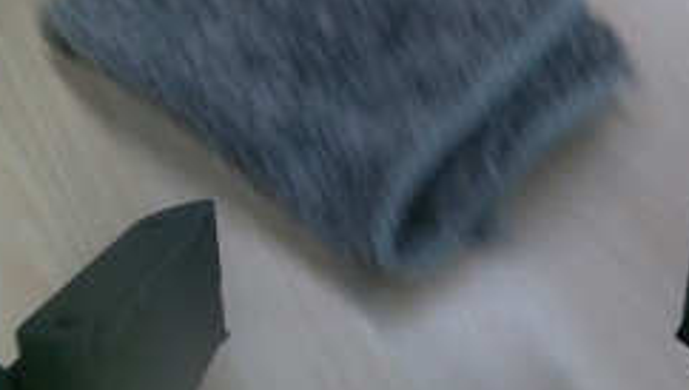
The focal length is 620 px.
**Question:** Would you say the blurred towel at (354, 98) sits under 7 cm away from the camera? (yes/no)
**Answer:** no

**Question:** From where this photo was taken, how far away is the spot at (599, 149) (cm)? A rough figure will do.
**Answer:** 17 cm

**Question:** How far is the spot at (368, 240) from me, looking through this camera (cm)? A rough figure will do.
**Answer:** 15 cm

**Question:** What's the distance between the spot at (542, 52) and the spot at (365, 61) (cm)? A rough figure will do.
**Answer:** 5 cm

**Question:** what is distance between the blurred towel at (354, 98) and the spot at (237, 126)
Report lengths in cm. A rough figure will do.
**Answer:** 3 cm

